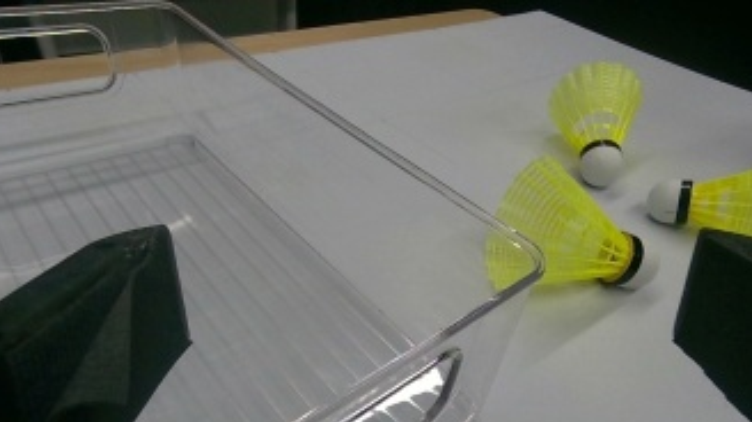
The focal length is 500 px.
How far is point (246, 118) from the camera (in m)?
0.239
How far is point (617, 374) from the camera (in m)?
0.212
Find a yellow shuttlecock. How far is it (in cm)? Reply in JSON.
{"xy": [597, 97], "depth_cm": 33.4}
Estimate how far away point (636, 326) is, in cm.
23.6
